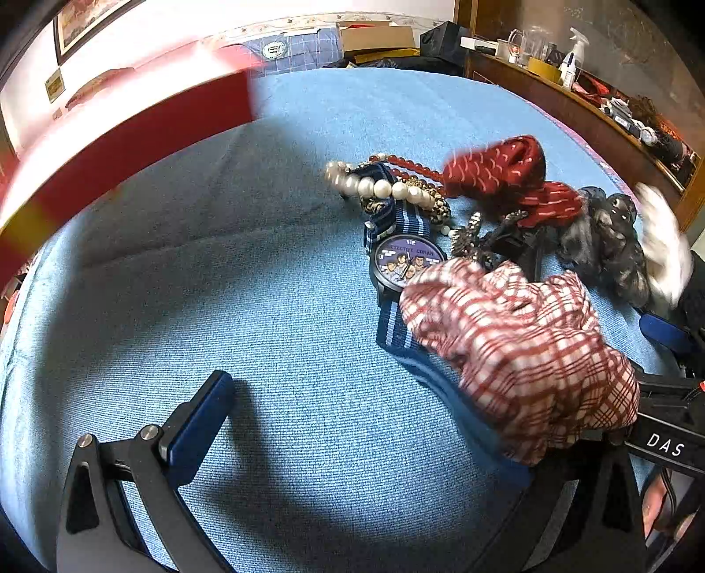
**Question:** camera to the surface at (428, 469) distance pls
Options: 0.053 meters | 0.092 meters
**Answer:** 0.092 meters

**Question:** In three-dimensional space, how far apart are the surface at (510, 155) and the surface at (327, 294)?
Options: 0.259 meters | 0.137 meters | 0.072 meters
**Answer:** 0.137 meters

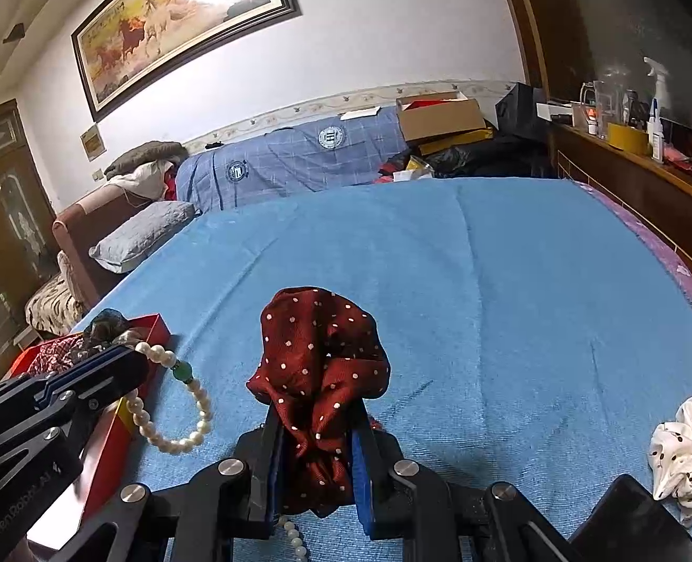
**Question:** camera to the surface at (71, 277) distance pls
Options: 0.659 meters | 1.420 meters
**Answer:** 1.420 meters

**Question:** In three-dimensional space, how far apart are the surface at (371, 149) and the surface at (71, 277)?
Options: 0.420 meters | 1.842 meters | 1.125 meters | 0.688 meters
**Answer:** 1.842 meters

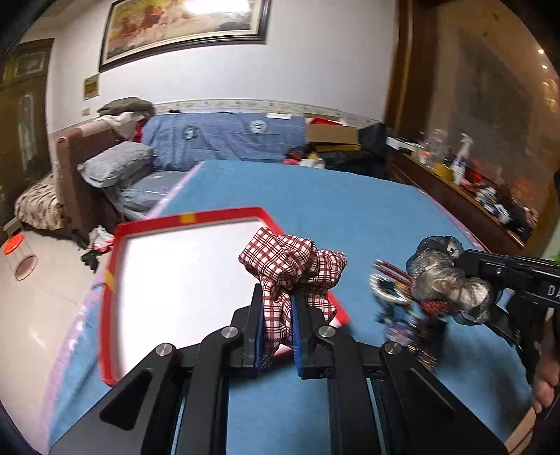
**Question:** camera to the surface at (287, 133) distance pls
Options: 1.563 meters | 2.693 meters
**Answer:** 1.563 meters

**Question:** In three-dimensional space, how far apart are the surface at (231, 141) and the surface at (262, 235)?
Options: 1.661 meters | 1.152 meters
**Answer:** 1.661 meters

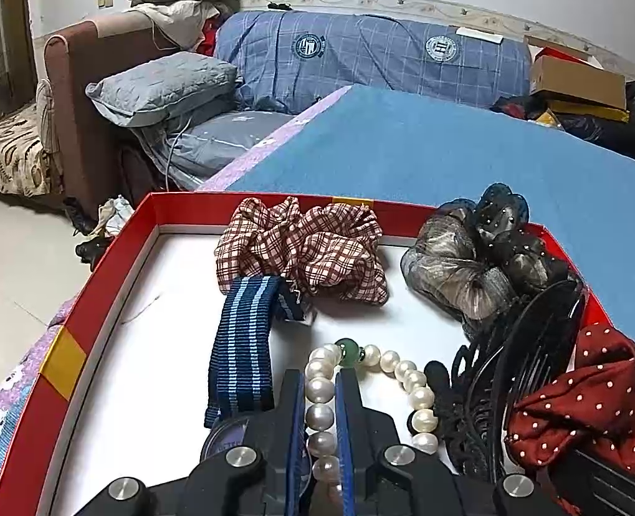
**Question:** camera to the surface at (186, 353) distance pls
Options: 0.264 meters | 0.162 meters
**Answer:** 0.162 meters

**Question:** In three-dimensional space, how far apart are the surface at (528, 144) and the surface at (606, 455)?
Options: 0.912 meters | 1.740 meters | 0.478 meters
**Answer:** 0.478 meters

